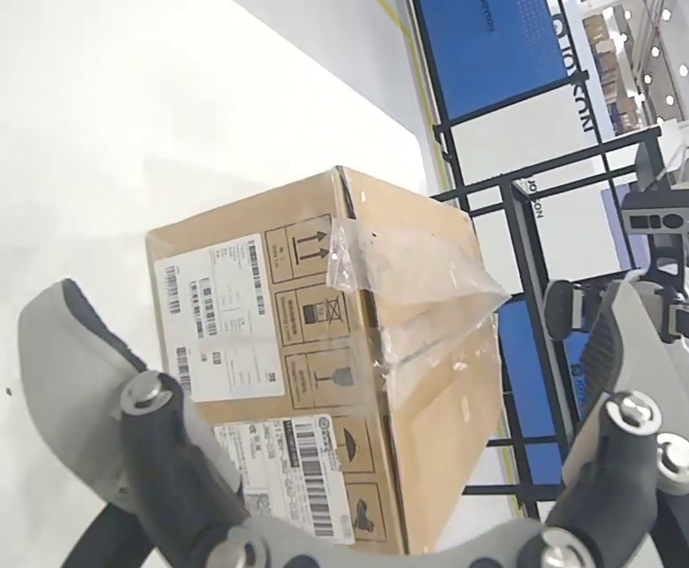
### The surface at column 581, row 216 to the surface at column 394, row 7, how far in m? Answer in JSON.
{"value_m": 2.04}

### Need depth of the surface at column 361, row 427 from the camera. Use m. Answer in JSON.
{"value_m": 0.25}

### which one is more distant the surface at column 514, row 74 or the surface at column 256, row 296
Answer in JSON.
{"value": "surface at column 514, row 74"}

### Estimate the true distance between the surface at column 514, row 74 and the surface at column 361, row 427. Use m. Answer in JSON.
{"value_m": 3.45}

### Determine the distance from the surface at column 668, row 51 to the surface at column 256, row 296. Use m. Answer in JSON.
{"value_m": 6.26}

